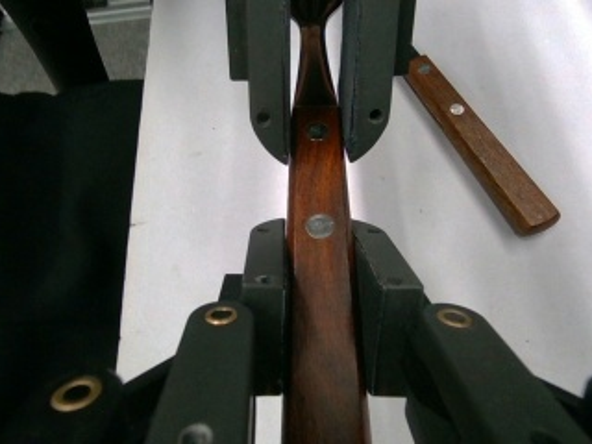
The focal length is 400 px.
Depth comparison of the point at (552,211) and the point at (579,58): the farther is the point at (579,58).
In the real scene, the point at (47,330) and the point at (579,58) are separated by 317 mm, point to point.
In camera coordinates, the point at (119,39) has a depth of 1006 mm.
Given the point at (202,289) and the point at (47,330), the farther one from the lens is the point at (47,330).
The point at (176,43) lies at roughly 224 mm from the camera.
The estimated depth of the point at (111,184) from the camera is 251 mm.
